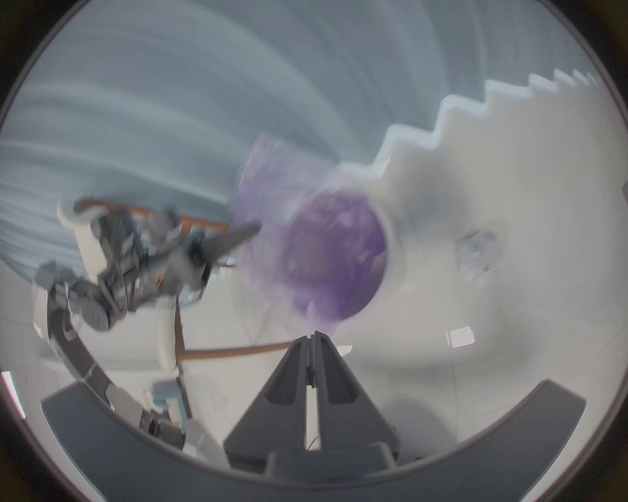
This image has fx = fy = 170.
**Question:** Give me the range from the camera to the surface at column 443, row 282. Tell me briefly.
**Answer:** Around 0.317 m.

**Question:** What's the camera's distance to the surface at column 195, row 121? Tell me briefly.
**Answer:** I'd say 0.235 m.

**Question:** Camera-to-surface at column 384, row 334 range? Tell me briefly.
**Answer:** I'd estimate 0.387 m.

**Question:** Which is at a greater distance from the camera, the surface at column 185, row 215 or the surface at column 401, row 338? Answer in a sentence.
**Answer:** The surface at column 185, row 215 is the more distant one.

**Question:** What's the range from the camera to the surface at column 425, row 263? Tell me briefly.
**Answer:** That's 0.352 m.

